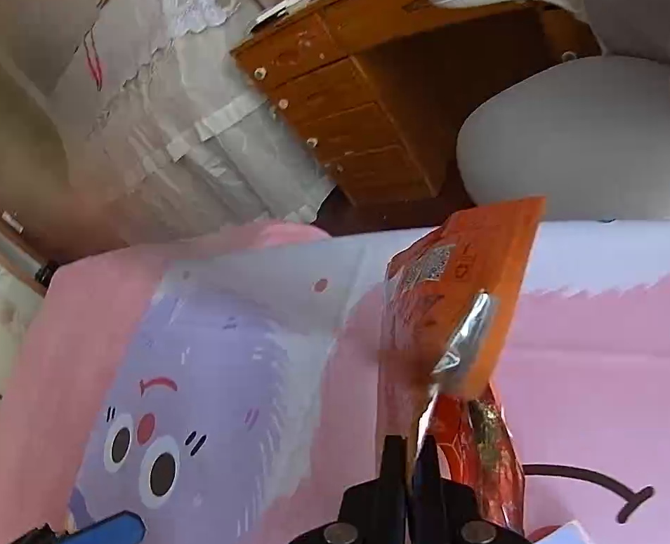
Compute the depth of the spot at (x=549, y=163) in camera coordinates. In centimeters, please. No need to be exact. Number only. 56
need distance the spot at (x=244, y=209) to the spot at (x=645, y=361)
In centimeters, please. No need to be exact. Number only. 171
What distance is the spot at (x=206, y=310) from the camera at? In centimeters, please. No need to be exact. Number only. 42
